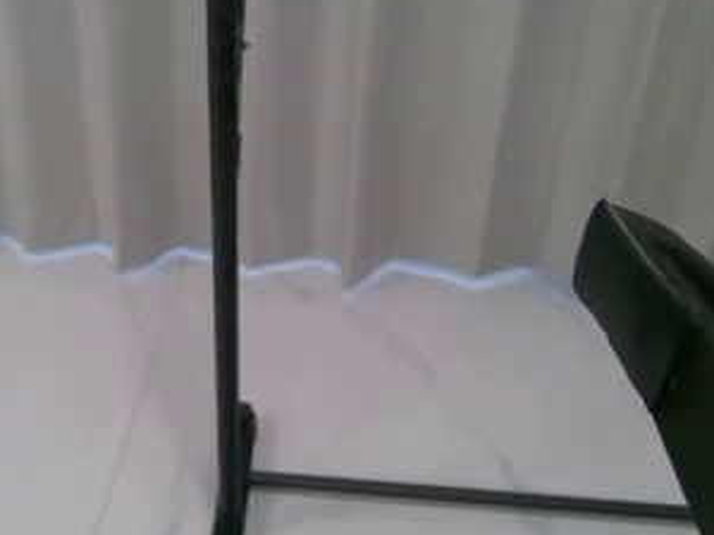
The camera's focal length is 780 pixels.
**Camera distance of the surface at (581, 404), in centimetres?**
Roughly 122.9 cm.

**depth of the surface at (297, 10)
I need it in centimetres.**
Roughly 123.2 cm.

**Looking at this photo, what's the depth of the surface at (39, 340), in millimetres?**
Roughly 1198 mm.

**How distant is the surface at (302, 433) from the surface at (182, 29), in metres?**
Roughly 0.675 m.

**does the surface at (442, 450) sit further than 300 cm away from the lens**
No.

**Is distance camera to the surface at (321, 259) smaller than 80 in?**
Yes.

